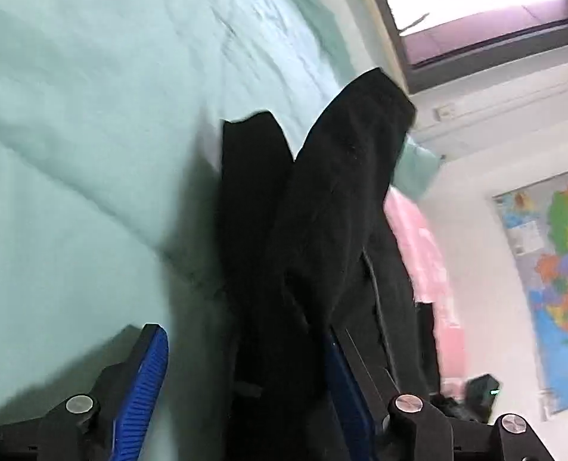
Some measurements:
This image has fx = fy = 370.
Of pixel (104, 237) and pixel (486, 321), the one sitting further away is pixel (486, 321).
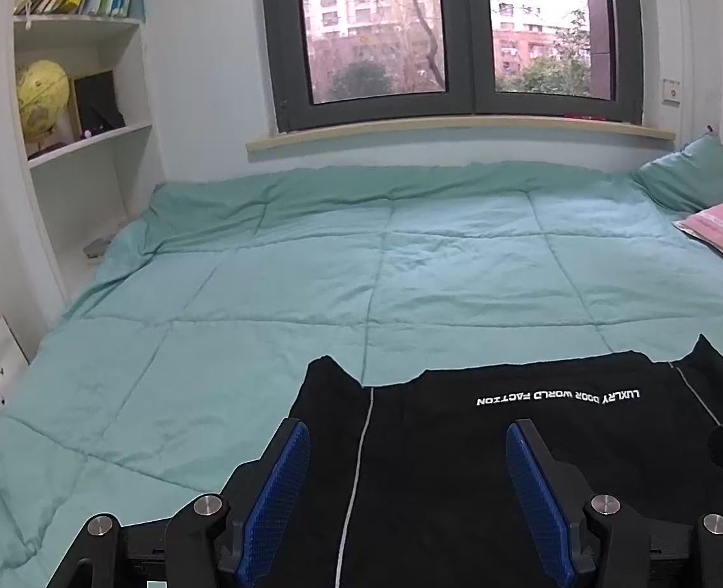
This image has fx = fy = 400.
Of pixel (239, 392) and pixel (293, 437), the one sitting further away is pixel (239, 392).
